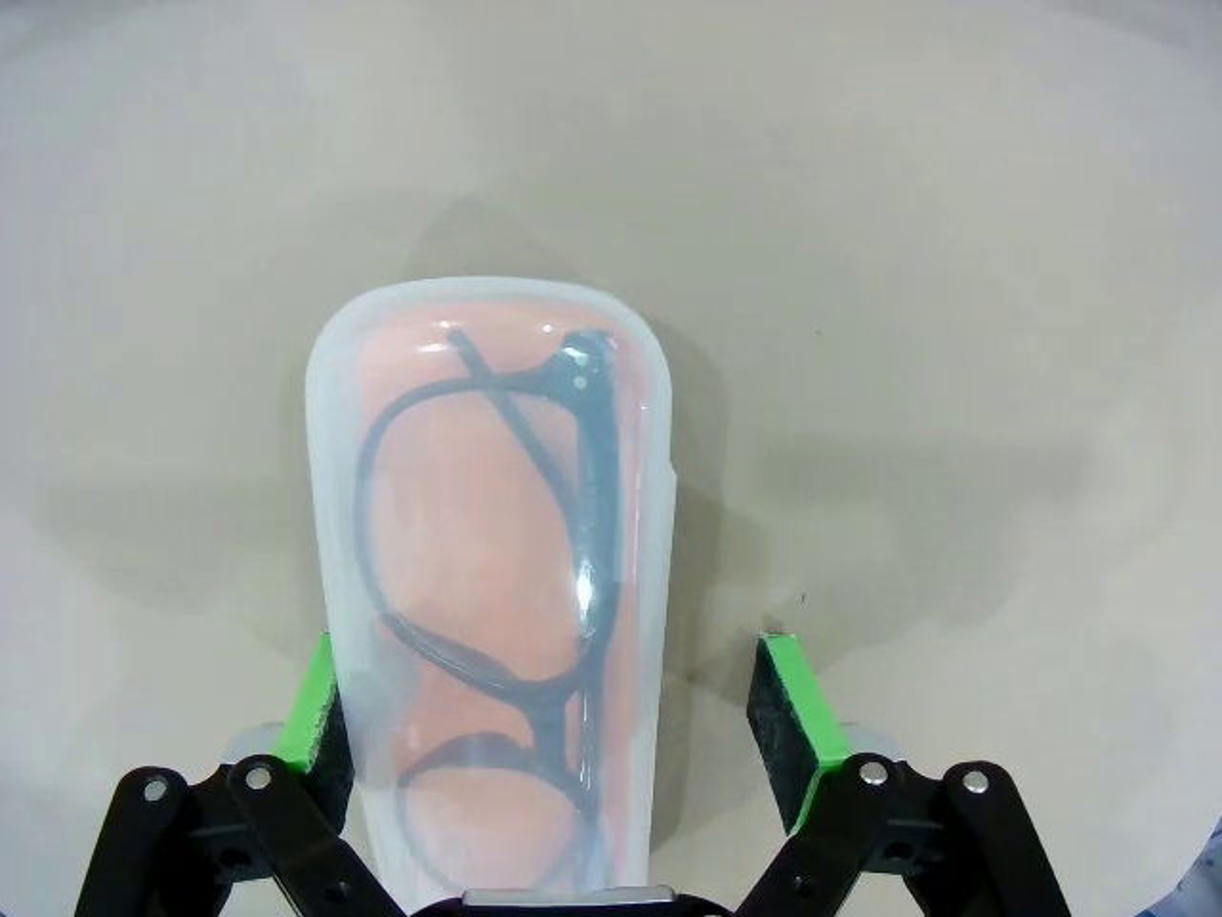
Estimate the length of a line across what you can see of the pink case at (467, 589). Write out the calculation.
True size ≈ 6.2 cm
Edges: (325, 602), (667, 572)
Size in the image = √((667 - 325)² + (602 - 572)²) = 343 px
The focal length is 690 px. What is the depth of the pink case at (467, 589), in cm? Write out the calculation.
Distance from the camera = focal length · true size / size in the image = 690 · 6.2 / 343 = 12.5 cm
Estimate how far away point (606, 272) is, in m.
0.127
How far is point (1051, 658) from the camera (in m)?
0.152
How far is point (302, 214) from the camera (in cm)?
12.2
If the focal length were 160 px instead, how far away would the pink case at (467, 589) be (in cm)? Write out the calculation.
Distance from the camera = focal length · true size / size in the image = 160 · 6.2 / 343 = 2.9 cm
